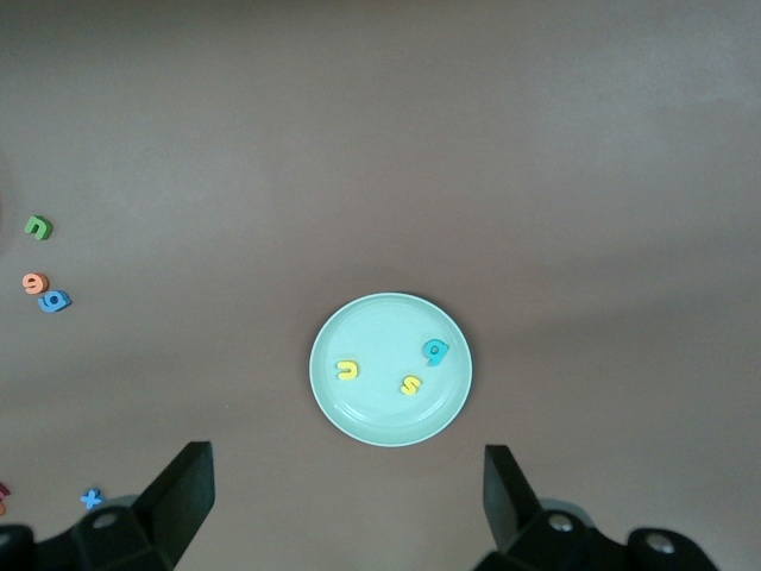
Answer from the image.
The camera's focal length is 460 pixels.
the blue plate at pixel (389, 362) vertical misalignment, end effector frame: 8.2 centimeters down
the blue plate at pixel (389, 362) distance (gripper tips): 41.8 centimeters
